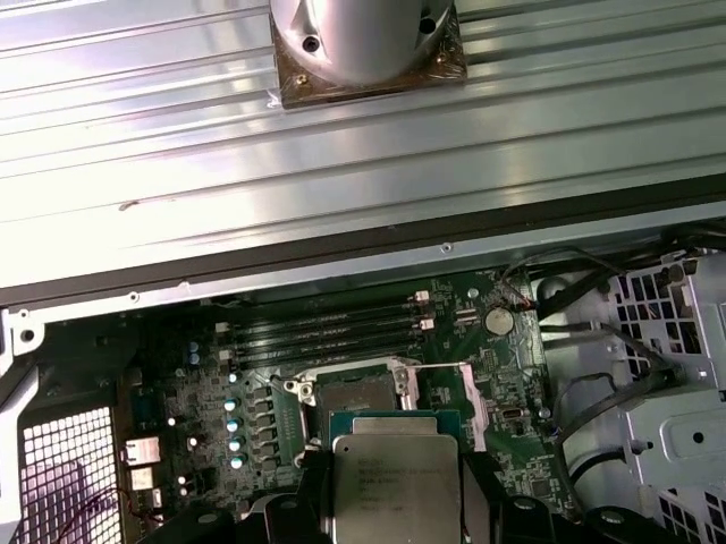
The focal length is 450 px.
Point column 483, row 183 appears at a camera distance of 14.7 inches.
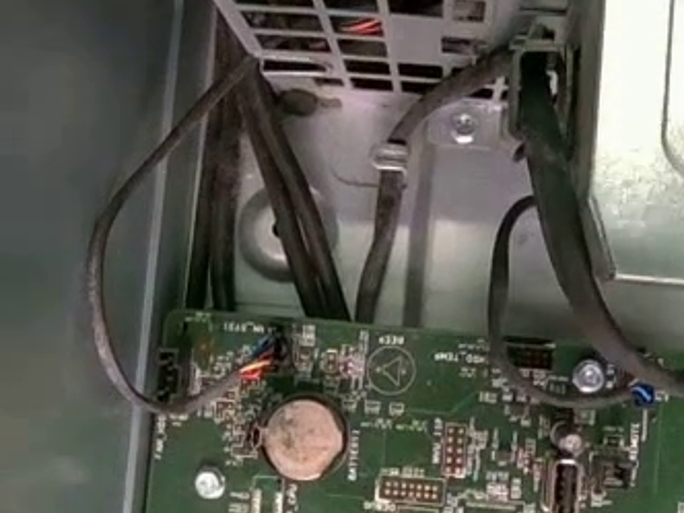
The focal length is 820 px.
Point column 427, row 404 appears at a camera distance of 8.1 inches.
